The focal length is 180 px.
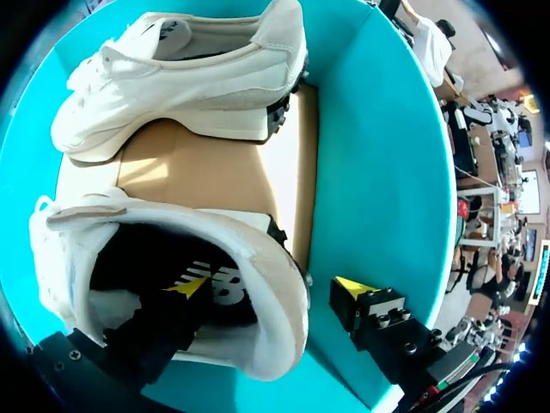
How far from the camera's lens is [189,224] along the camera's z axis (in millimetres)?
70

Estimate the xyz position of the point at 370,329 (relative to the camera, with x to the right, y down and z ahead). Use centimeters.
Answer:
(3.8, 4.6, 5.2)

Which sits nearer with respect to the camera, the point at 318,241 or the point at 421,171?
the point at 421,171

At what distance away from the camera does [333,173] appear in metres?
0.144

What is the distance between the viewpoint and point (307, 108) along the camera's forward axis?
17.9cm

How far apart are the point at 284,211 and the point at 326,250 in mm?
55

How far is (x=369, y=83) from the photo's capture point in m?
0.091

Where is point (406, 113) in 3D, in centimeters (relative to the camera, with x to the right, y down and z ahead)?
(6.8, -5.0, 6.5)

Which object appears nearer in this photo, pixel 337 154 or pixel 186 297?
pixel 186 297

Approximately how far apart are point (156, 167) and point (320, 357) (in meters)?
0.223

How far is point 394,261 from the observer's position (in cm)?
7.3

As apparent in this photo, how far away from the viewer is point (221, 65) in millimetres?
75

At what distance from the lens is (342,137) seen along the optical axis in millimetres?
131

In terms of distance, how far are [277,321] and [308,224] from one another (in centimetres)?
12.5

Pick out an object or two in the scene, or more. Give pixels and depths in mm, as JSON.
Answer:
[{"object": "box wall", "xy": [378, 155], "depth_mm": 90}]

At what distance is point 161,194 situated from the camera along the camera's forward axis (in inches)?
5.78

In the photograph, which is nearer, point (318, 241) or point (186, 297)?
point (186, 297)

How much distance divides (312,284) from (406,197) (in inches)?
4.66
